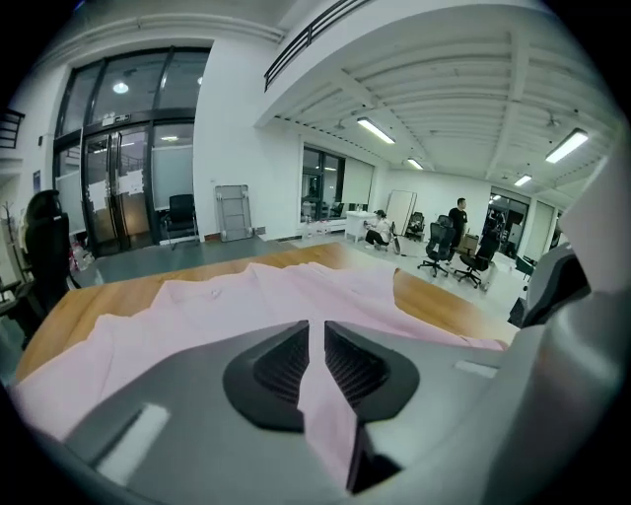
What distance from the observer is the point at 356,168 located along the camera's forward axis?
483.7cm

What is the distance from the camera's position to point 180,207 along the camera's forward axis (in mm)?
2253

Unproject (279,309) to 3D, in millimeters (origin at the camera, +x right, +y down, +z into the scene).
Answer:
(-59, 102, 242)

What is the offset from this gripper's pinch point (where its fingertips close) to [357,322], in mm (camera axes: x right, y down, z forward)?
(61, 61, 107)

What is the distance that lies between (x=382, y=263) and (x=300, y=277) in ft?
0.860

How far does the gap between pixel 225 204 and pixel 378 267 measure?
3.102 meters

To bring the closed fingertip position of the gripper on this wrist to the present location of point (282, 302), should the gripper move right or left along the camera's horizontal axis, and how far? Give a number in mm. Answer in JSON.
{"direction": "left", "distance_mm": 64}

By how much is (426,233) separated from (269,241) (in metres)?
5.493

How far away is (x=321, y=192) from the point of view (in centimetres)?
437.7

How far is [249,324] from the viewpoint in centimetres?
20.8

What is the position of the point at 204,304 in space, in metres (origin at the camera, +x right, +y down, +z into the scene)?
(-0.204, 0.101, 0.232)

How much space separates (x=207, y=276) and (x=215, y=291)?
80 mm

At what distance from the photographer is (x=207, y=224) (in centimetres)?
258.9

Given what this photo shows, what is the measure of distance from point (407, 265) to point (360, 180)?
3.708 metres

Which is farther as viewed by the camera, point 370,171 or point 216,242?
point 370,171

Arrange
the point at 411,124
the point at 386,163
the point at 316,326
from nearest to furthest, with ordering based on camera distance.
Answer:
the point at 316,326 < the point at 411,124 < the point at 386,163

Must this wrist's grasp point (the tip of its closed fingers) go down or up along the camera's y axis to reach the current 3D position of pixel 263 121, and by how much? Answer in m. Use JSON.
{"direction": "up", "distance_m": 2.554}

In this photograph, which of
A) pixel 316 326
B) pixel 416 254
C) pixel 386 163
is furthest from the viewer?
pixel 386 163

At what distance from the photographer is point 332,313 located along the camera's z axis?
23.4 centimetres

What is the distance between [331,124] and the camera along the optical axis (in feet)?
9.386

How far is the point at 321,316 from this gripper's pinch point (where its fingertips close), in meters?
0.129

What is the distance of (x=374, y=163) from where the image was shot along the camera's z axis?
196.76 inches

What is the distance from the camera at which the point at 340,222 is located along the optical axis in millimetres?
4764

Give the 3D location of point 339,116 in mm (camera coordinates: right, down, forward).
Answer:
(529, -2736, 2429)

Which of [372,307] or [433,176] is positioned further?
[433,176]

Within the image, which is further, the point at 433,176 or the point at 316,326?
the point at 433,176

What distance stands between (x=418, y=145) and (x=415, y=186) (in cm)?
251.1
